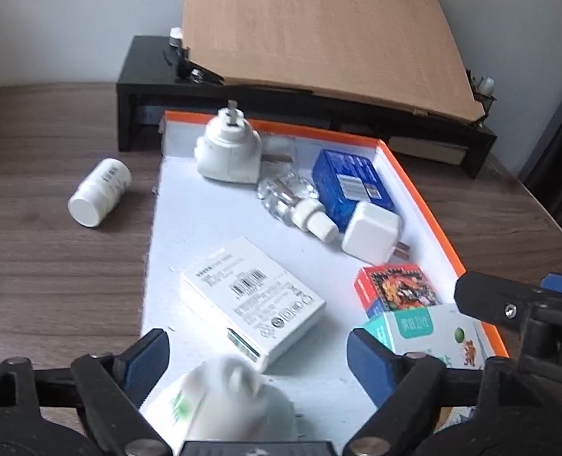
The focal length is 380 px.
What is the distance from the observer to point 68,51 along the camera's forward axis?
0.447m

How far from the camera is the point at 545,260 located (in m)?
0.405

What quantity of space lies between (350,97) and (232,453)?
0.370 metres

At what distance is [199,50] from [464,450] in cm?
35.8

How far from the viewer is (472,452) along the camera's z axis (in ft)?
0.174

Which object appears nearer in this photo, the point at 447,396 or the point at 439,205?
the point at 447,396

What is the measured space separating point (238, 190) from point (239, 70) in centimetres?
11.3

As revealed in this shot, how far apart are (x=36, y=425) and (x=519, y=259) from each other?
0.469 m

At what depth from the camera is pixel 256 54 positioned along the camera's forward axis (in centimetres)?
34.4

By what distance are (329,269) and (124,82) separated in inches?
9.78

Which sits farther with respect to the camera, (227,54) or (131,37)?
(131,37)

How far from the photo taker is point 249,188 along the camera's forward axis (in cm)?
35.1

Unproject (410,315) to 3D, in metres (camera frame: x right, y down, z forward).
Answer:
(0.074, 0.049, 0.204)

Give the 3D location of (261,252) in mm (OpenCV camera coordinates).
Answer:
(-13, 16, 255)

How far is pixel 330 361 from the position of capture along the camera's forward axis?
0.765 ft

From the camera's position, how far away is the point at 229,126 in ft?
0.997

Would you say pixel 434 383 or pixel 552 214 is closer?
pixel 434 383

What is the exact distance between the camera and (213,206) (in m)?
0.322

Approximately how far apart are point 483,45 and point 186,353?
2.387ft

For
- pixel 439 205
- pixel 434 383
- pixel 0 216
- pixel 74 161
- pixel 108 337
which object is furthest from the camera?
pixel 439 205

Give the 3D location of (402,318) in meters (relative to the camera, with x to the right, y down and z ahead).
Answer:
(0.068, 0.050, 0.201)

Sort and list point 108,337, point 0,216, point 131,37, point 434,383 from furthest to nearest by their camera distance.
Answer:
1. point 131,37
2. point 0,216
3. point 108,337
4. point 434,383

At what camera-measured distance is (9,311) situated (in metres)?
0.201
